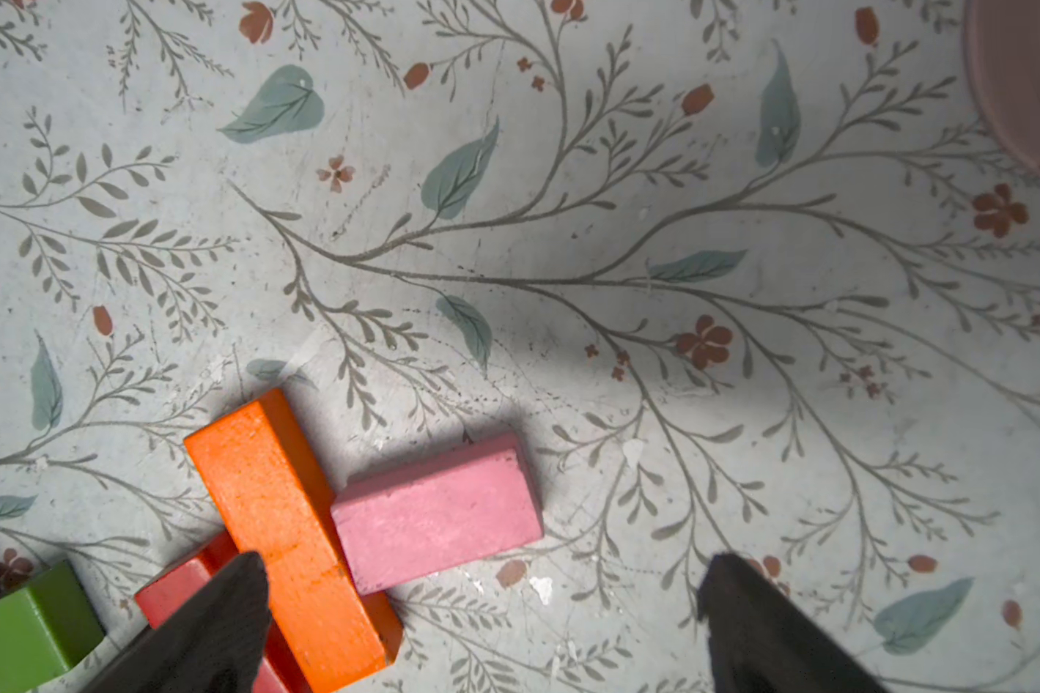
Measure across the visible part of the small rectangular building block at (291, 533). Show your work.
Actual size ≈ 8.8 cm
Edge pixels: (231, 414), (365, 676)
Size in the image = sqrt((365 - 231)^2 + (676 - 414)^2) = 294 px
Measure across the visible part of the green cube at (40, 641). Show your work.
Actual size ≈ 3.1 cm
Edge pixels: (13, 590), (59, 676)
Size in the image = sqrt((59 - 13)^2 + (676 - 590)^2) = 98 px
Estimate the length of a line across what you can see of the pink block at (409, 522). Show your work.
Actual size ≈ 6.1 cm
Edge pixels: (342, 544), (531, 483)
Size in the image = sqrt((531 - 342)^2 + (544 - 483)^2) = 199 px
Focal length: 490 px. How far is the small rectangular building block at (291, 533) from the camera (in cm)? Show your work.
Distance from the camera = focal length * actual size / size in the image = 490 * 8.8 / 294 = 14.7 cm
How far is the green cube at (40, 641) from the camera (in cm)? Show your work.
Distance from the camera = focal length * actual size / size in the image = 490 * 3.1 / 98 = 15.5 cm
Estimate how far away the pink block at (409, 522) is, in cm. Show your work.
Distance from the camera = focal length * actual size / size in the image = 490 * 6.1 / 199 = 15.0 cm
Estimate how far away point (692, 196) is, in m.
0.150
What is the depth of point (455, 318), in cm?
15.6
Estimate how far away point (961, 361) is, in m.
0.150
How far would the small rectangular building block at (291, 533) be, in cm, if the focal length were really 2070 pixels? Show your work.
Distance from the camera = focal length * actual size / size in the image = 2070 * 8.8 / 294 = 62.0 cm
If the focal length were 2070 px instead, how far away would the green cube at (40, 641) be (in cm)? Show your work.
Distance from the camera = focal length * actual size / size in the image = 2070 * 3.1 / 98 = 65.5 cm
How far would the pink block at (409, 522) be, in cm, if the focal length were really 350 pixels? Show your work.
Distance from the camera = focal length * actual size / size in the image = 350 * 6.1 / 199 = 10.7 cm
